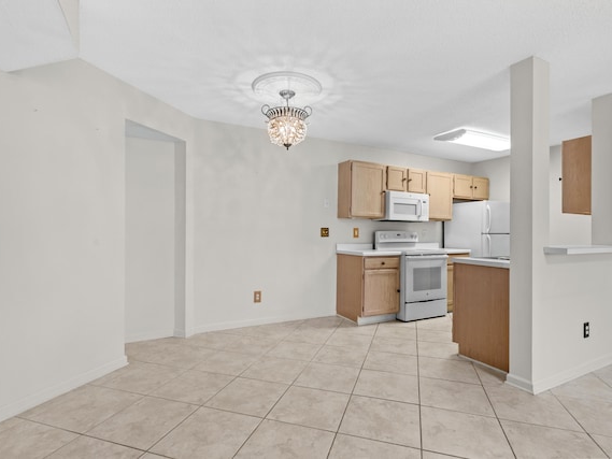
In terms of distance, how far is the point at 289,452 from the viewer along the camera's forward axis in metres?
1.61

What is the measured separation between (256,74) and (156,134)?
1.26 meters

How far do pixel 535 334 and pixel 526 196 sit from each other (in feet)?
3.03

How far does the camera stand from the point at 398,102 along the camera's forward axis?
304 centimetres

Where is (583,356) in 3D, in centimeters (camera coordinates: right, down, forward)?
(209, 95, 248)

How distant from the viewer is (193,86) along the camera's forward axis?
2745 millimetres

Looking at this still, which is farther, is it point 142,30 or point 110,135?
point 110,135

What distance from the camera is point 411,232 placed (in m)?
4.79

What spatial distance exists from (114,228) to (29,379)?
1112 millimetres

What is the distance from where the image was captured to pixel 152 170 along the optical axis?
3342mm

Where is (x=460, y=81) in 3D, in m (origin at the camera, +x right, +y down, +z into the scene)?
(1.20, -1.15, 2.57)

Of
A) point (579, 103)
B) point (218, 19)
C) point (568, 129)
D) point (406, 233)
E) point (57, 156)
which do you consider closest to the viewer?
point (218, 19)

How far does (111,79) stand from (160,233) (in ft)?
4.74

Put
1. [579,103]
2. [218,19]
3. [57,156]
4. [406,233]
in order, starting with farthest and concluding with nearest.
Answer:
[406,233], [579,103], [57,156], [218,19]

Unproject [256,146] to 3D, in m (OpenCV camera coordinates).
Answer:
(-0.56, -0.95, 3.83)

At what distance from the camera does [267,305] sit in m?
3.88

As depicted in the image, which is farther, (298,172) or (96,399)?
(298,172)

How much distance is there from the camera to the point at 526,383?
7.23ft

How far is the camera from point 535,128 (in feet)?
7.27

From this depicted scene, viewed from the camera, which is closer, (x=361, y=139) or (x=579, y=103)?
(x=579, y=103)

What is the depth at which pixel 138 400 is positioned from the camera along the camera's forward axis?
2123 millimetres

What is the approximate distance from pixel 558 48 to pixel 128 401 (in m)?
3.52

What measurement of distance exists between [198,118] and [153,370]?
244 centimetres
